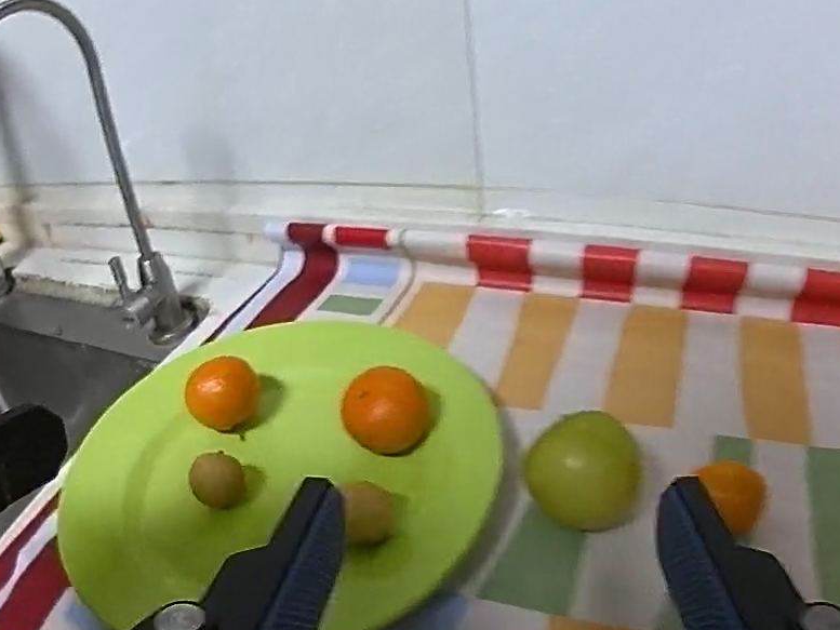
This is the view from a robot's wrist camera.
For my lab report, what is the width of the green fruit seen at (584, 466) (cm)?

4.7 cm

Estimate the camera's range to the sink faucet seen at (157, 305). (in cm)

42.7 cm

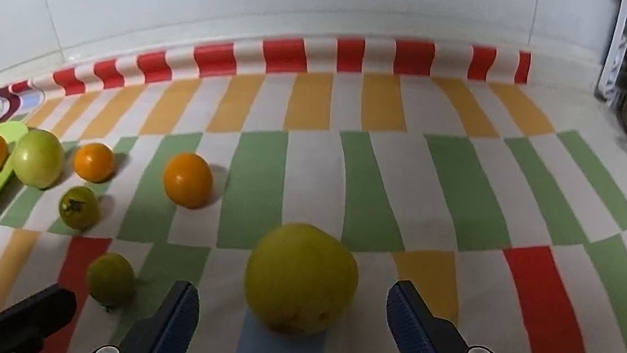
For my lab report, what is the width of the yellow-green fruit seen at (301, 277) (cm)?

4.6 cm

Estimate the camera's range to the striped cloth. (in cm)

21.9 cm

